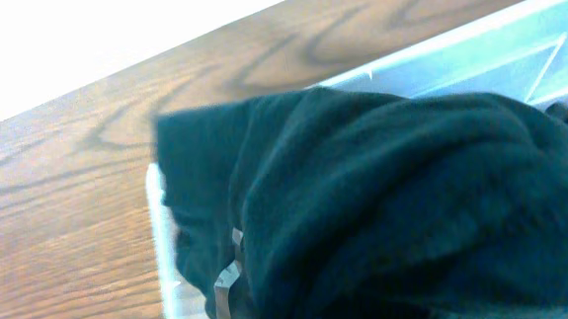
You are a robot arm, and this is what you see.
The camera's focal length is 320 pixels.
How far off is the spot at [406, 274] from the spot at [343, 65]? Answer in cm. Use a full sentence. The direct distance between the spot at [343, 65] and the spot at [406, 274] works out to 29.7 cm.
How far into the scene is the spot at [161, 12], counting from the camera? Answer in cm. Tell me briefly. The depth of the spot at [161, 12] is 37.6 cm.
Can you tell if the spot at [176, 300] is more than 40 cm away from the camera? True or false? false
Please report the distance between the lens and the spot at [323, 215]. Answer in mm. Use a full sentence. In this image, the depth of the spot at [323, 215] is roughly 93 mm.
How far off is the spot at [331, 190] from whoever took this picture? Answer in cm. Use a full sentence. The estimated depth of the spot at [331, 190] from the camera is 9.7 cm.
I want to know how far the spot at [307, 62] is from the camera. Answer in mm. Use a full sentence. In camera coordinates, the spot at [307, 62] has a depth of 369 mm.
